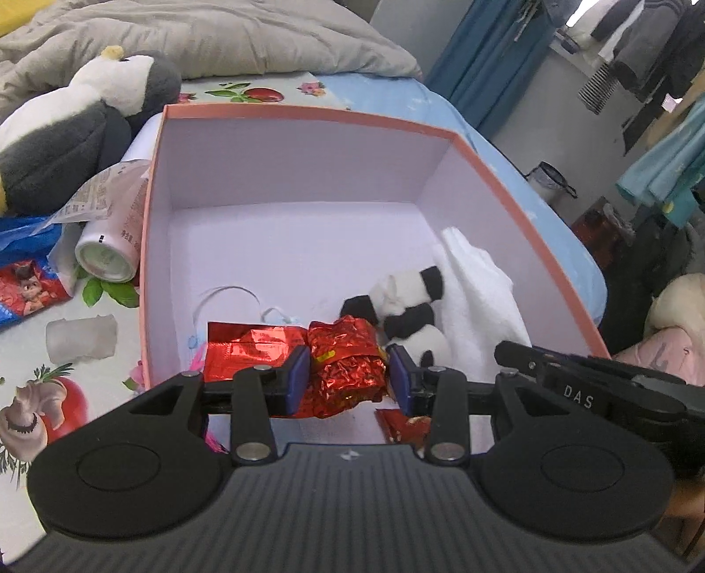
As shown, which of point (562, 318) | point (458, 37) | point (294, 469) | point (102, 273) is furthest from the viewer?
point (458, 37)

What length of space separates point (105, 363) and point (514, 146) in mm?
2429

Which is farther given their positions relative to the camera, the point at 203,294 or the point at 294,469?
the point at 203,294

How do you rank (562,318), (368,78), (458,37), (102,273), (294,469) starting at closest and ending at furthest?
(294,469), (102,273), (562,318), (368,78), (458,37)

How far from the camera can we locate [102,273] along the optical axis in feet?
0.707

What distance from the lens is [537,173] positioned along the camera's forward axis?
5.658 feet

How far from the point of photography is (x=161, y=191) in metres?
0.210

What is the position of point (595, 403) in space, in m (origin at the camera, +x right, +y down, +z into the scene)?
(0.114, 0.059, 0.114)

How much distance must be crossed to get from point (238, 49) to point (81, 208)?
16.85 inches

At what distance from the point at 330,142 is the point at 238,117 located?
94mm

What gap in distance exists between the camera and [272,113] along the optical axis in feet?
0.816

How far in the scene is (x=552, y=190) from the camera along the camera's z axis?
1.688 meters

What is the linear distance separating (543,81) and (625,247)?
1228mm

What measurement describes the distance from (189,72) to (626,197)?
4.261 feet

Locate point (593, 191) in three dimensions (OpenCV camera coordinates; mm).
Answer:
(1533, -540, 1630)

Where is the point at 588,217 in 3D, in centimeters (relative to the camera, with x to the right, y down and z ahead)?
(114.4, -28.2, 128.1)

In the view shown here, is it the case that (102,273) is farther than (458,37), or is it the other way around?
(458,37)

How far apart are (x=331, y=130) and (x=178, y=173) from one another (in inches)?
5.70

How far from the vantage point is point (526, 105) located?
178.0 centimetres

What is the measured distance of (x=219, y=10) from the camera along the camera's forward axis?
1.418 ft

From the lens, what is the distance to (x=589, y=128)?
1.491 m

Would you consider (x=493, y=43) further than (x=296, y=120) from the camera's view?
Yes

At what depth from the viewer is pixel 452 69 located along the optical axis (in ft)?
6.314
